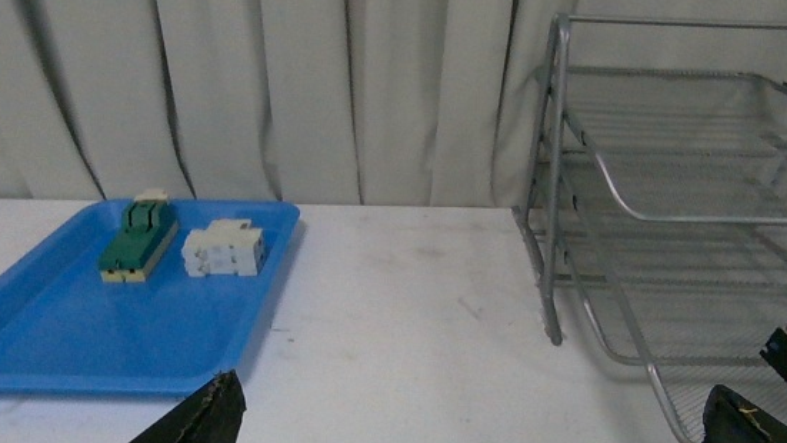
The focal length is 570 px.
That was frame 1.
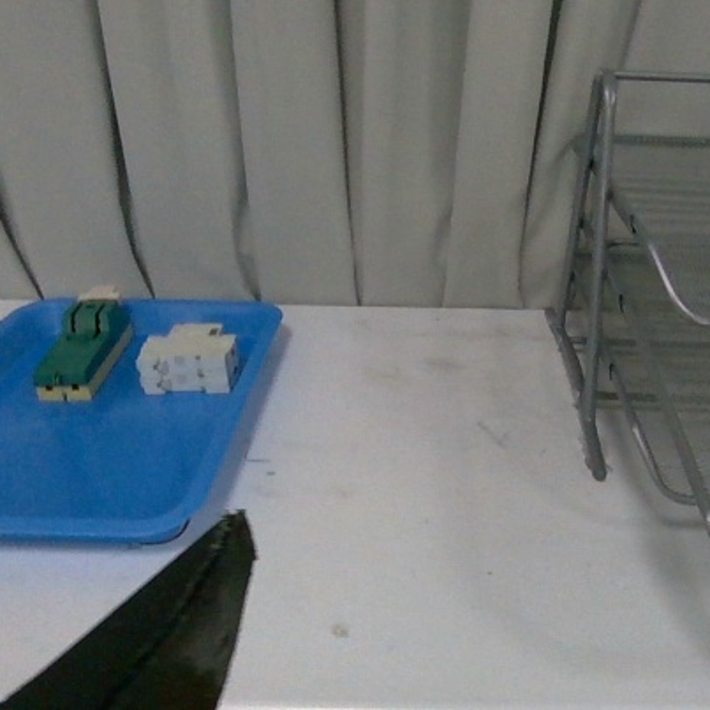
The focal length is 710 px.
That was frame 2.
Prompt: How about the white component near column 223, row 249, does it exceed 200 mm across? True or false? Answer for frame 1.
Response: False

